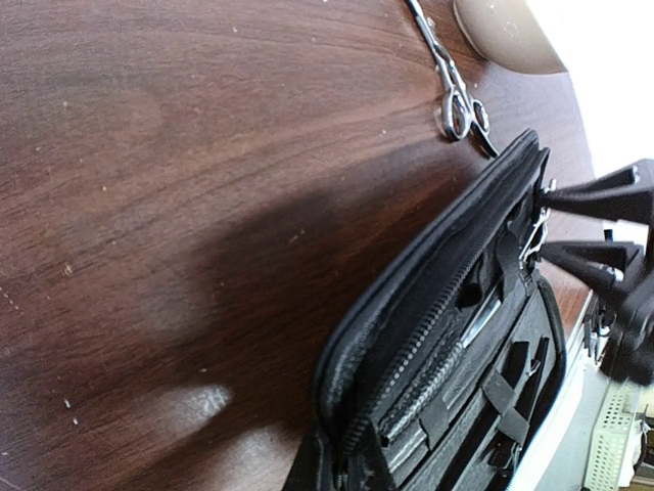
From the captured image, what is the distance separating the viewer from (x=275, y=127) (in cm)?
11.5

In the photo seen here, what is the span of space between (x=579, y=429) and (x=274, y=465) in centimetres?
55.0

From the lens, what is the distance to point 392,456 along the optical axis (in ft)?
0.425

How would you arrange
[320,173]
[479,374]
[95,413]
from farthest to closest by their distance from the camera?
[479,374] > [320,173] > [95,413]

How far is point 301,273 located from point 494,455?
0.172 m

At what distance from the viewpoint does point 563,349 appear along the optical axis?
0.252 metres

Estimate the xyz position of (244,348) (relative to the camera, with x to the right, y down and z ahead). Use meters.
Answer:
(-0.029, 0.030, 0.106)

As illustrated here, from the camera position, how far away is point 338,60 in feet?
0.441

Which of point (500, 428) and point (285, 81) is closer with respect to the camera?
point (285, 81)

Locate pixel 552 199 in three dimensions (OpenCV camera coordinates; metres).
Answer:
(0.126, -0.033, 0.172)

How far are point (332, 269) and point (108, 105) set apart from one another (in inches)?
3.76

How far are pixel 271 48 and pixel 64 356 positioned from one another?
0.126 meters

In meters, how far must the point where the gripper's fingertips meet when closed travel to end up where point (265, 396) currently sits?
0.030

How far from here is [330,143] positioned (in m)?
0.130

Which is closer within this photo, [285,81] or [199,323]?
[199,323]

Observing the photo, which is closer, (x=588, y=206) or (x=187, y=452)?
(x=187, y=452)

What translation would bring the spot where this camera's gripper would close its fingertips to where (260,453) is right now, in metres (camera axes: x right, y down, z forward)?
(-0.028, 0.017, 0.013)

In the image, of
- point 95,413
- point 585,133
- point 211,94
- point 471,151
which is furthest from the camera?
point 585,133

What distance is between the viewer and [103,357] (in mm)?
79

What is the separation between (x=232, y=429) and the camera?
101 millimetres

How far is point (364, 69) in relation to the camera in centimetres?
14.3

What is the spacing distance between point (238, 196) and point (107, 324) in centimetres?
5.6

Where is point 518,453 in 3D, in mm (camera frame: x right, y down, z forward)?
(121, 131, 180)

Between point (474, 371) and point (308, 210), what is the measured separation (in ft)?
0.416

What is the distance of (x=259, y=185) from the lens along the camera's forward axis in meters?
0.111

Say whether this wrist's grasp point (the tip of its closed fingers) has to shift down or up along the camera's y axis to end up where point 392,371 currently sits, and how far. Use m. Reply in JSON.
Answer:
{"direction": "up", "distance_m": 0.022}

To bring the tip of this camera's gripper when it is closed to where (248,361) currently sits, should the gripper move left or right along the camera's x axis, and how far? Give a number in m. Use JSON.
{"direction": "left", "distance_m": 0.029}
